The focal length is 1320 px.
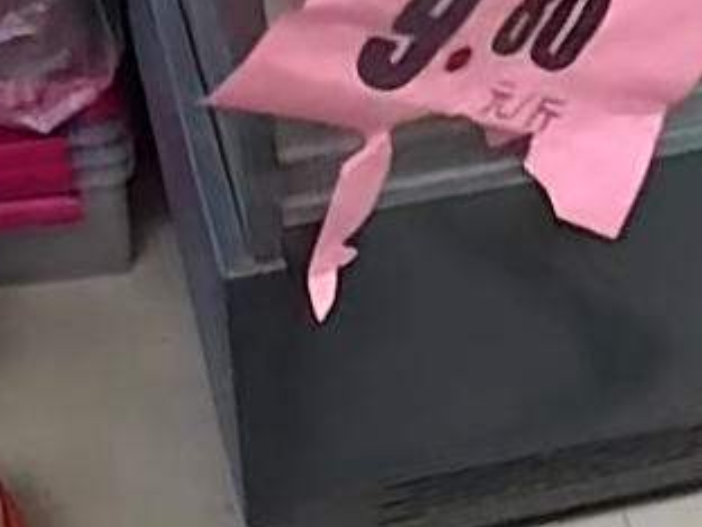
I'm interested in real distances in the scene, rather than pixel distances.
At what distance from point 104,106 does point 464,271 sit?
0.488 m

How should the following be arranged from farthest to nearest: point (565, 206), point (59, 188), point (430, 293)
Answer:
1. point (59, 188)
2. point (430, 293)
3. point (565, 206)

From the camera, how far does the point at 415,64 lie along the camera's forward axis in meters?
0.641

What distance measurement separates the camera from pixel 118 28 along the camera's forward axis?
4.233ft

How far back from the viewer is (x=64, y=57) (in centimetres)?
131.4

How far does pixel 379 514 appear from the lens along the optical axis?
1.256 metres

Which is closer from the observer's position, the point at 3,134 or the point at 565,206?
the point at 565,206

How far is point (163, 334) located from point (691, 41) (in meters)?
0.954

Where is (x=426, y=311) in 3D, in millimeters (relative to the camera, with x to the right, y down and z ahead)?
(62, 40, 1112)

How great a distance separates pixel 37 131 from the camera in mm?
1405

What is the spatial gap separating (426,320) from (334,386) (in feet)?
0.321

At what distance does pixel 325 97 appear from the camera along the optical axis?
2.087 feet

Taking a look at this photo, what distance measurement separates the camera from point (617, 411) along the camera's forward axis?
45.80 inches

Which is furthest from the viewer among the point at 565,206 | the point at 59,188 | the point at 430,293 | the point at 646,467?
the point at 59,188

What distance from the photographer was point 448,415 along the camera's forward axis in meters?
1.161

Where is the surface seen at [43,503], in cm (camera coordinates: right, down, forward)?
(-35.3, 27.5, 151.5)

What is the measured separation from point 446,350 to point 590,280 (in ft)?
0.437

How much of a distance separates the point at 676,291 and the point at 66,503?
0.754m

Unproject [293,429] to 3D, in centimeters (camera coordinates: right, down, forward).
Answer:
(-5.0, 14.3, 115.8)

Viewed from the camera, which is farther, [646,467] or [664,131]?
[646,467]

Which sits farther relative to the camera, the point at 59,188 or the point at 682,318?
the point at 59,188

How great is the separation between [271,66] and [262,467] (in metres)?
0.641

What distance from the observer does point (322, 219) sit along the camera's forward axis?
703 millimetres
